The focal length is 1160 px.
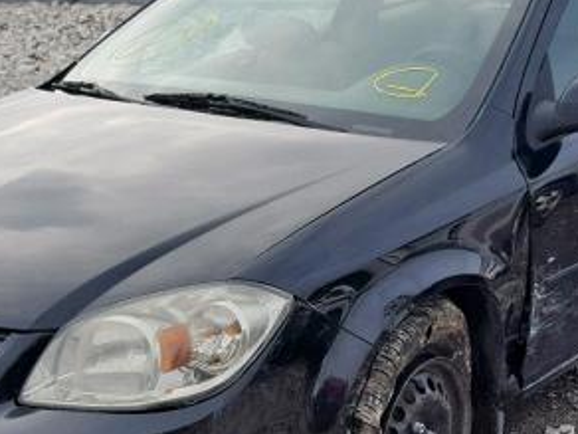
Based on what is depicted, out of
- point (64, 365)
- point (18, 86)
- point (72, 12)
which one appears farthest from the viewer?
point (72, 12)

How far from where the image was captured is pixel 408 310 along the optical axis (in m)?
2.78

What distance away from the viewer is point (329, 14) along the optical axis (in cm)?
363

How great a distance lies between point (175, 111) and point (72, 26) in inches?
629

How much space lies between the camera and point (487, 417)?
3232mm

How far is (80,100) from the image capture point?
3652 mm

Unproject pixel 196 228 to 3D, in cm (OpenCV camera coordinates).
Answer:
(-21, 3, 264)

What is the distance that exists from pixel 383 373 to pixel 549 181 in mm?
866

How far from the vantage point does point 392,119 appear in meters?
3.19

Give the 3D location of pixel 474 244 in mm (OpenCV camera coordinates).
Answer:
(475, 71, 2968)

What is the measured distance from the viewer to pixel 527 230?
316cm

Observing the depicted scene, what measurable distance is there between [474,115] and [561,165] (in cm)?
34

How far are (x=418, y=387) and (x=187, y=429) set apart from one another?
78 centimetres

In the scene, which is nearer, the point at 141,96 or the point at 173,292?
the point at 173,292

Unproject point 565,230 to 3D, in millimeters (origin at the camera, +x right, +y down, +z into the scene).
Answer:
(797, 40, 3328)

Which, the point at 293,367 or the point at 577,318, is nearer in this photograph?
the point at 293,367

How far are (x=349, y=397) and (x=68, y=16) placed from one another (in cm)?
1947

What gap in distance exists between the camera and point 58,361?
94.2 inches

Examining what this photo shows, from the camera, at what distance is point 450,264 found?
9.44ft

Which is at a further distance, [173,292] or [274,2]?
[274,2]

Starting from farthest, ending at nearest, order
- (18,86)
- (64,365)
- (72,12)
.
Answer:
(72,12) → (18,86) → (64,365)

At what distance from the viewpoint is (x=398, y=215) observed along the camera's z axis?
280cm

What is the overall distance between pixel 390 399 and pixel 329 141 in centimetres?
71
